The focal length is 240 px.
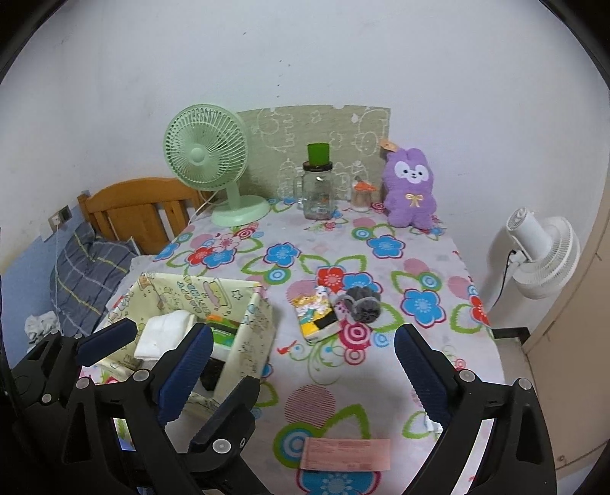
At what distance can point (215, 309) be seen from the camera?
0.30 metres

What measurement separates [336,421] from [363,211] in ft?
1.70

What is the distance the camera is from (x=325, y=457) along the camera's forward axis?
0.18 meters

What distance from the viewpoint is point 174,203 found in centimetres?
76.7

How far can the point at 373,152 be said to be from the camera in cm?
58.1

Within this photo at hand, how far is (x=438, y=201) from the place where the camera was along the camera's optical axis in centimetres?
61.9

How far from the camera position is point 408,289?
0.37 metres

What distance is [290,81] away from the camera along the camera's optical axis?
49.6 cm

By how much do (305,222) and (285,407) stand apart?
441mm

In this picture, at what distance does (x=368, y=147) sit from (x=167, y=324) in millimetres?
622

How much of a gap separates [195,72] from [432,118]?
71.1 cm

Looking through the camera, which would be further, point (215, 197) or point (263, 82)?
point (215, 197)

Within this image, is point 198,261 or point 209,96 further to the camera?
point 209,96

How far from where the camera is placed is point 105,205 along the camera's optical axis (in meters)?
0.83

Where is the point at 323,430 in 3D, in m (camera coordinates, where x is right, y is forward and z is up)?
(0.022, 0.211, -0.189)

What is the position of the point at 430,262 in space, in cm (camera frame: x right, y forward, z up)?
(25.9, 42.8, -0.3)

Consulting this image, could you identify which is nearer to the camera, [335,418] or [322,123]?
[335,418]

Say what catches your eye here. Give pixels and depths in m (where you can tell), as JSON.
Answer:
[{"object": "pink paper slip", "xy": [345, 453], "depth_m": 0.179}, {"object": "white fan", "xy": [541, 259]}, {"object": "purple plush rabbit", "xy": [410, 190], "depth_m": 0.504}, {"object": "yellow cartoon tissue pack", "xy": [316, 316], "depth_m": 0.312}]
